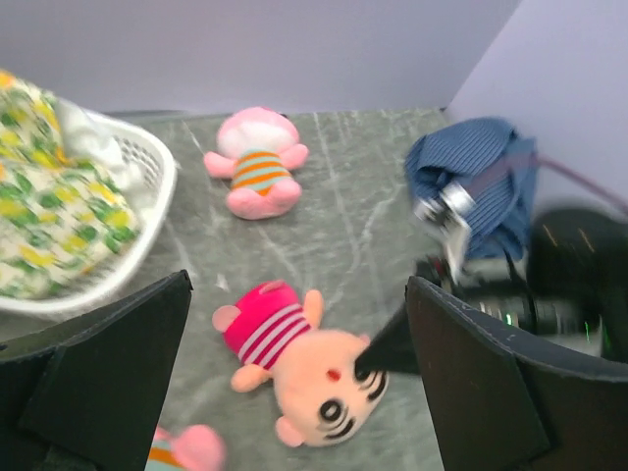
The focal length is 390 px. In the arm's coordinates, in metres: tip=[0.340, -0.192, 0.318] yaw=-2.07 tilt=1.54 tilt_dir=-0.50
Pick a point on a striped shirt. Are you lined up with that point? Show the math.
Striped shirt: pixel (260, 169)
Spot straight below the gripper: (206, 432)
Error right in the picture ≈ 0.006 m
Error up in the picture ≈ 0.300 m
Picture right, in the arm's axes = (cos(yaw), sin(yaw)) = (cos(-2.07), sin(-2.07)) = (-0.479, -0.878)
Picture up, in the arm's axes = (-sin(yaw), cos(yaw)) = (0.878, -0.479)
Move = error right * picture right + error up * picture up = 0.006 * (-0.479, -0.878) + 0.300 * (0.878, -0.479) = (0.261, -0.149) m
New position = tip + move = (0.340, -0.192) + (0.261, -0.149) = (0.601, -0.341) m
Length of the move = sqrt(0.261^2 + (-0.149)^2) = 0.301 m
Lined up (within 0.02 m)? 0.301 >= 0.02, so no
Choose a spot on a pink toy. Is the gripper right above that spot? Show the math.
Pink toy: pixel (197, 450)
Spot straight below the gripper: (206, 432)
Error right in the picture ≈ -0.010 m
Error up in the picture ≈ -0.027 m
Picture right, in the arm's axes = (cos(yaw), sin(yaw)) = (cos(-2.07), sin(-2.07)) = (-0.479, -0.878)
Picture up, in the arm's axes = (-sin(yaw), cos(yaw)) = (0.878, -0.479)
Move = error right * picture right + error up * picture up = -0.010 * (-0.479, -0.878) + (-0.027) * (0.878, -0.479) = (-0.019, 0.022) m
New position = tip + move = (0.340, -0.192) + (-0.019, 0.022) = (0.321, -0.170) m
Length of the move = sqrt((-0.019)^2 + 0.022^2) = 0.029 m
Lined up (within 0.02 m)? 0.029 >= 0.02, so no
